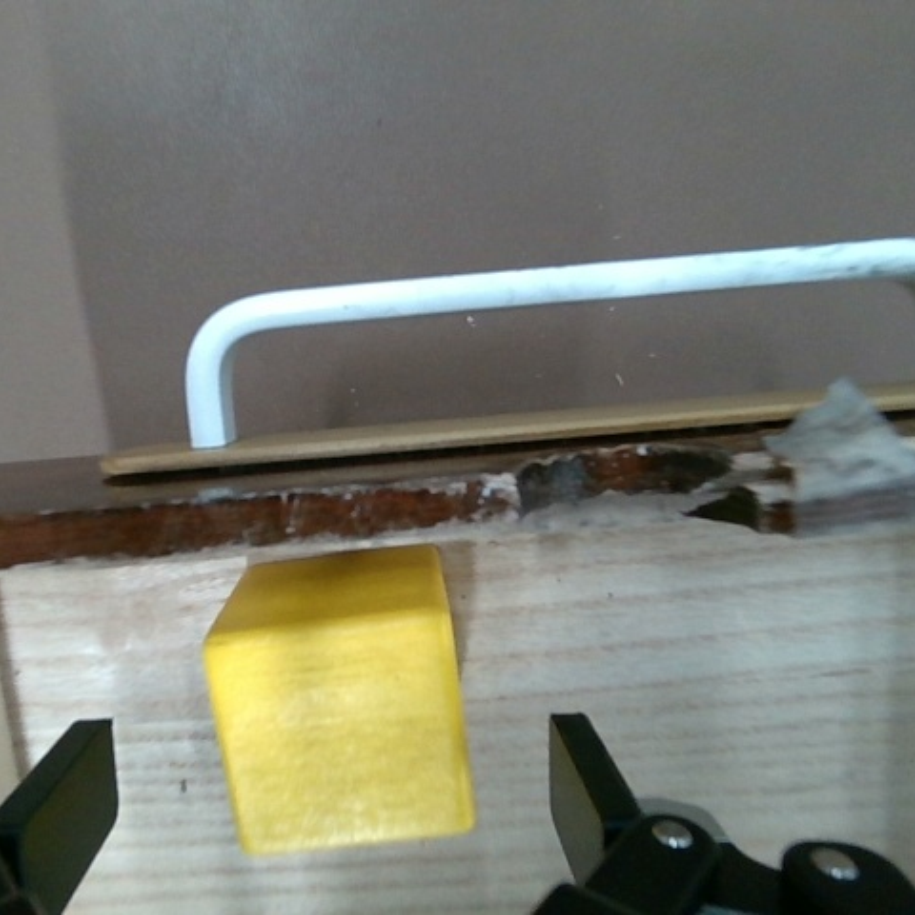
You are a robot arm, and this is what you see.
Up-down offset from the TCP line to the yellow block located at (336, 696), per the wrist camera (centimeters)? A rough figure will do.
2 centimetres up relative to the gripper axis.
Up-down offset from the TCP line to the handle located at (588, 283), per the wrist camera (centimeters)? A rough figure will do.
10 centimetres up relative to the gripper axis.
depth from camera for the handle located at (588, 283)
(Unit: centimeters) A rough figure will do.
Roughly 14 centimetres.
